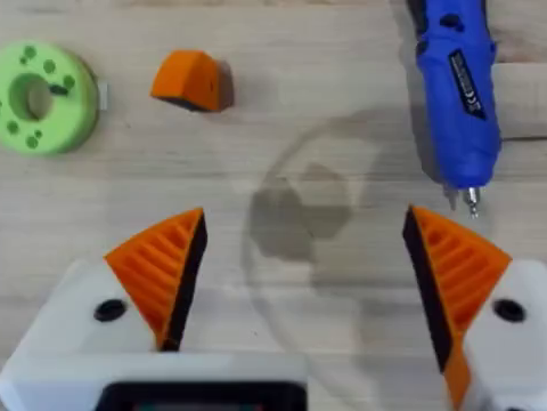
Question: What distance separates the blue screwdriver at (456, 93) from the camera (millimeters)?
Answer: 278 mm

Question: What distance separates the spot at pixel (221, 103) from the camera (millimeters)?
Answer: 342 mm

Question: What distance separates the spot at pixel (66, 211) from the camera (millimeters)?
Answer: 371 mm

Question: What distance separates the spot at pixel (344, 79) from the camera (millimeters)?
Answer: 327 mm

Question: What distance separates the spot at pixel (263, 307) from the camera (millimeters)?
Answer: 358 mm

